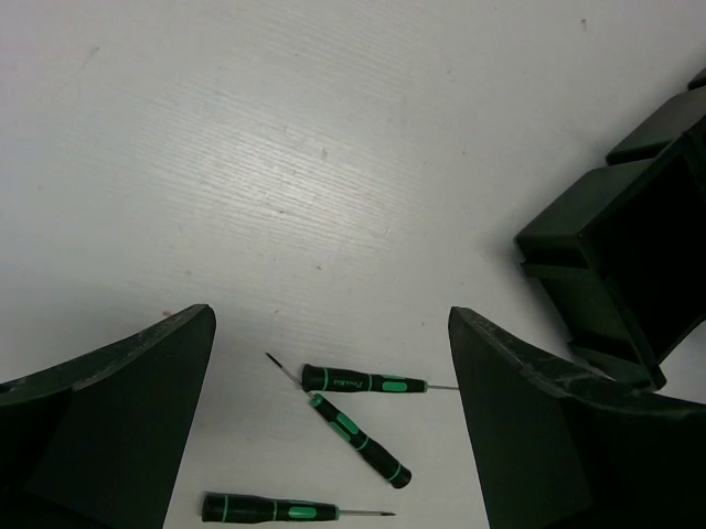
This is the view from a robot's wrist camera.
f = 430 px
In this image, the black-green screwdriver located at (222, 507) sits on the gripper's left.
